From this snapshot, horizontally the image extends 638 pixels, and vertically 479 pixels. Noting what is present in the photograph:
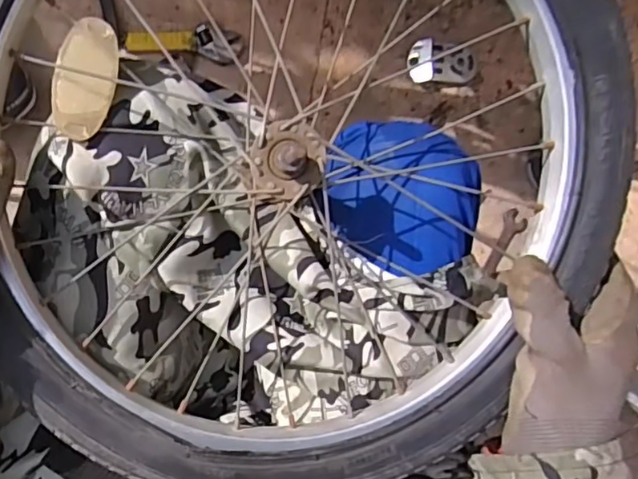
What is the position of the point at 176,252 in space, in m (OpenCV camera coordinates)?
(-0.095, 0.009, 0.368)

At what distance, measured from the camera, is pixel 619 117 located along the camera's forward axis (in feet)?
1.244

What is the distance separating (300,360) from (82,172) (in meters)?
0.185

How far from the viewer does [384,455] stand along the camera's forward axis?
36.1cm

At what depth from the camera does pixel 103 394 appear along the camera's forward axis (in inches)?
12.90

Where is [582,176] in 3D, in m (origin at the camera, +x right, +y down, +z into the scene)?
(0.153, -0.035, 0.384)

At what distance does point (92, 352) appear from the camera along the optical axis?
0.350 meters

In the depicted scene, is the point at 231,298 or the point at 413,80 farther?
the point at 413,80

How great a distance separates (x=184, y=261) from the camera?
14.66 inches

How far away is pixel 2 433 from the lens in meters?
0.351

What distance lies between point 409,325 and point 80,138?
241 millimetres

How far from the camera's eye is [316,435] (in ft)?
1.195

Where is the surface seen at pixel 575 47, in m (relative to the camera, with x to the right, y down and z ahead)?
(0.142, -0.106, 0.376)

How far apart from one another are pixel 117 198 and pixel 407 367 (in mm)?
221

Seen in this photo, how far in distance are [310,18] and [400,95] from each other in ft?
0.576

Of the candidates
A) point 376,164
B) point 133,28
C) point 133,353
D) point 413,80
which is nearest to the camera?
point 133,353

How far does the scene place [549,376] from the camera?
0.353m

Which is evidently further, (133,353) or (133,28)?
(133,28)

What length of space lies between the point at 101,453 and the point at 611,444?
302 mm

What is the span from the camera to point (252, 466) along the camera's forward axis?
13.42 inches

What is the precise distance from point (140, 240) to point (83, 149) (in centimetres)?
6.6

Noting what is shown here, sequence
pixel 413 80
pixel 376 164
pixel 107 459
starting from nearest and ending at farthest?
pixel 107 459, pixel 376 164, pixel 413 80

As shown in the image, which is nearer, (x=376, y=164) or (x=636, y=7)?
(x=376, y=164)
